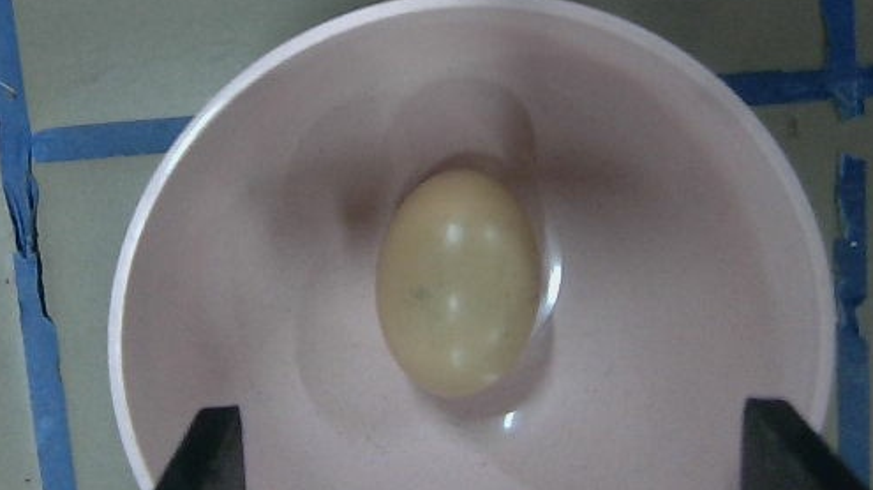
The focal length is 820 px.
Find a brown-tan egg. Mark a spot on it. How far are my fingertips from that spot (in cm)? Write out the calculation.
Where the fingertips would meet: pixel (485, 424), depth ≈ 16.0 cm
Brown-tan egg: pixel (457, 279), depth ≈ 19.9 cm
Ahead = object depth - fingertip depth = 19.9 - 16.0 = 3.9 cm
Right of the fingertips ≈ -0.4 cm
Down from the fingertips ≈ -2.1 cm
Straight-line distance = √(ahead² + right² + down²) = √(3.9² + (-0.4)² + (-2.1)²) = 4.4 cm
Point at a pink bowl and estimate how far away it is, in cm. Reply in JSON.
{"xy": [685, 233], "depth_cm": 20.8}
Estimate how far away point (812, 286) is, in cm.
17.8
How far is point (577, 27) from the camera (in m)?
0.18
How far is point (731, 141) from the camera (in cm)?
18.4
